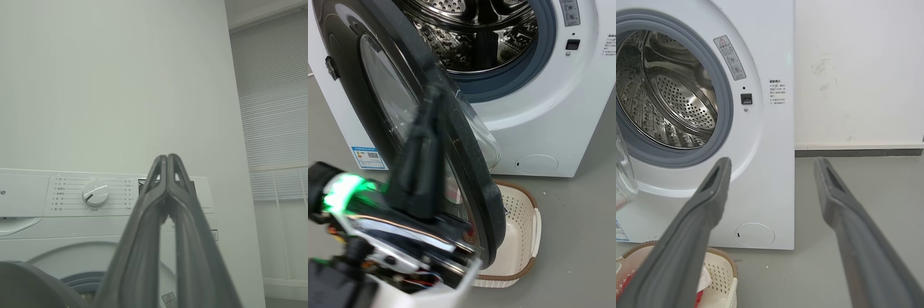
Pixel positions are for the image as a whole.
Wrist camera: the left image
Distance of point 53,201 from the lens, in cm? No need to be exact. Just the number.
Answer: 45
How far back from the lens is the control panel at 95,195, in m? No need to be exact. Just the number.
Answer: 0.47
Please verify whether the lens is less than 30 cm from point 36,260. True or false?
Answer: false
